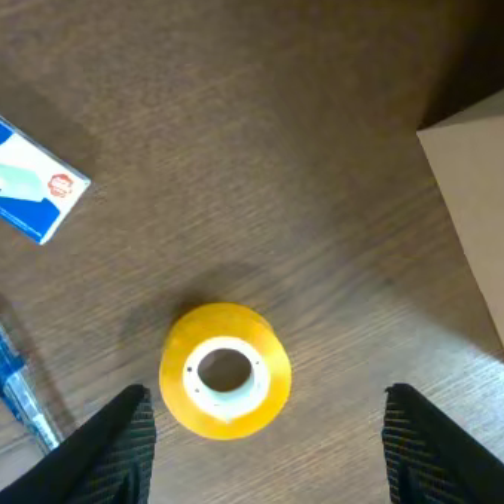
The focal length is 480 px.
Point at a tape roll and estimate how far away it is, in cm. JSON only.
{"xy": [225, 415], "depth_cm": 20.3}
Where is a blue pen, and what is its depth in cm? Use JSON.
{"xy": [0, 362], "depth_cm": 19.3}
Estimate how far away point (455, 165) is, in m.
0.206
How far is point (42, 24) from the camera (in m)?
0.189
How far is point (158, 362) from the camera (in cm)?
21.4
